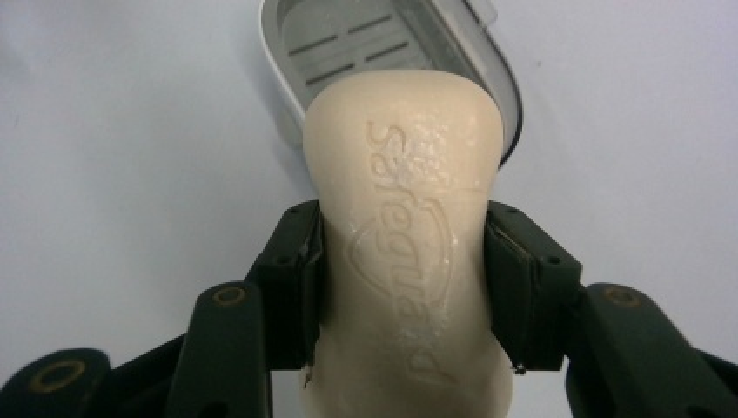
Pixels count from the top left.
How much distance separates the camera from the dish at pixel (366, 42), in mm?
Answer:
210
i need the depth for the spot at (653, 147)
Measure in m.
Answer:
0.213
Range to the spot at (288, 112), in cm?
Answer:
21.0
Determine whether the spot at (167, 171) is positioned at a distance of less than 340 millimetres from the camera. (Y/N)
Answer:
Y.
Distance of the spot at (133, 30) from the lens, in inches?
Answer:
8.4
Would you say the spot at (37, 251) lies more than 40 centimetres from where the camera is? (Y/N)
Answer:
N.
